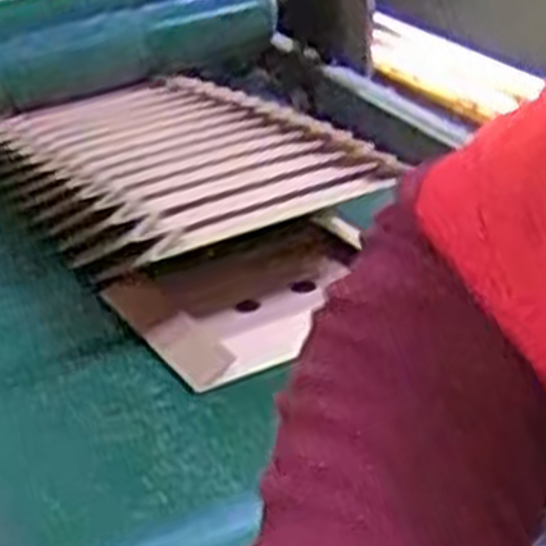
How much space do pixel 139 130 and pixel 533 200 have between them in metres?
1.188

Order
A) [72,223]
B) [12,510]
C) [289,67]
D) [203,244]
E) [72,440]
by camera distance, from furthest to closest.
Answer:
[289,67], [72,223], [203,244], [72,440], [12,510]

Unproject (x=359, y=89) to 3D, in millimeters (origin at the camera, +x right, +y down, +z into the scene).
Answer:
(159, -338, 2210)

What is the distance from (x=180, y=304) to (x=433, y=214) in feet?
2.750

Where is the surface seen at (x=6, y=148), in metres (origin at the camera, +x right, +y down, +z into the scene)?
(-0.344, -0.160, 1.531)

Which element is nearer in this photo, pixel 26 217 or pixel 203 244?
pixel 203 244

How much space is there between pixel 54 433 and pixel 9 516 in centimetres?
14.7

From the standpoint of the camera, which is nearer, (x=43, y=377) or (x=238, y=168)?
(x=43, y=377)

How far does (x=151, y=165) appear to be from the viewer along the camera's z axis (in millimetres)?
1394

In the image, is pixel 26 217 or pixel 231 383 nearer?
pixel 231 383

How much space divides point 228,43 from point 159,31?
12.6 centimetres

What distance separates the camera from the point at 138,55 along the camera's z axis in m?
1.853

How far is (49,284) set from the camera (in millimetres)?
1293

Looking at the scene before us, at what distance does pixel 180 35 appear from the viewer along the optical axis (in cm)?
183.7

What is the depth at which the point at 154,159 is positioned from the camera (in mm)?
1408

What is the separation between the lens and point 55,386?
1147mm

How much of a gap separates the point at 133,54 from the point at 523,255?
5.159 ft

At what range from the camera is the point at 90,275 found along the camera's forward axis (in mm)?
1282

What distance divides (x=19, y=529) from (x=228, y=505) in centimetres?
17.5

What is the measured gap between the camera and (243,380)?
1144mm

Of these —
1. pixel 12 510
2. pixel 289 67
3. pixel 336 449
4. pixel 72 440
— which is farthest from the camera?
pixel 289 67

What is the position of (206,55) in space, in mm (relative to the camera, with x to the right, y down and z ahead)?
(-105, -342, 1888)

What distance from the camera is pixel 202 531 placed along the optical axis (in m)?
0.972
